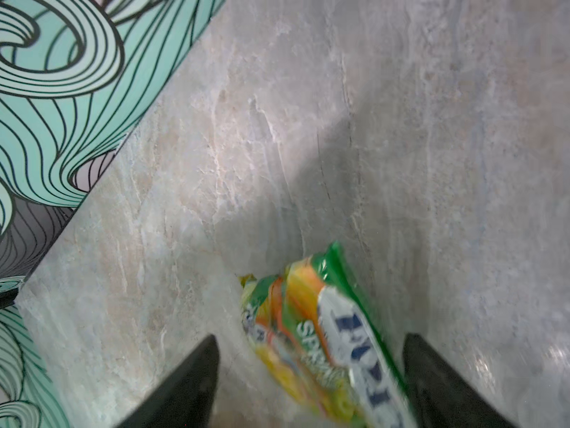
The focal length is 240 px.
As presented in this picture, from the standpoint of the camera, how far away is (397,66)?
13.8cm

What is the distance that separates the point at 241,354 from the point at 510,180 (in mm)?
275

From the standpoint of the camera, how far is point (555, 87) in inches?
4.10

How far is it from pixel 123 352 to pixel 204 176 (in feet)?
1.109

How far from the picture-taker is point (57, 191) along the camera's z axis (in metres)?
0.372

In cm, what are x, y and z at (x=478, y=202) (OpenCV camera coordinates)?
(11.4, -0.7, 12.9)

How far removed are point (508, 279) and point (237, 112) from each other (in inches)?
8.70

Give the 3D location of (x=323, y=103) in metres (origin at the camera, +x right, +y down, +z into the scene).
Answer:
(0.028, -0.073, 0.167)

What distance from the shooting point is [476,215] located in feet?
0.429

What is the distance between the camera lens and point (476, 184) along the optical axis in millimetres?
128

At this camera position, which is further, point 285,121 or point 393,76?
point 285,121

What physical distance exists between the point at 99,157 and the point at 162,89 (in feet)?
0.499

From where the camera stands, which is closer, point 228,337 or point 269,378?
point 269,378

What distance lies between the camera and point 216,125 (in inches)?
8.72

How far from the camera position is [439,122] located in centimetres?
13.2

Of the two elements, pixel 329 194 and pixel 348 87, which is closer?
pixel 348 87

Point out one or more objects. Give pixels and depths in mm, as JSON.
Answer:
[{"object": "green packet", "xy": [314, 334], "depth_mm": 135}]

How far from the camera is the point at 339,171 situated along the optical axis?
169 millimetres
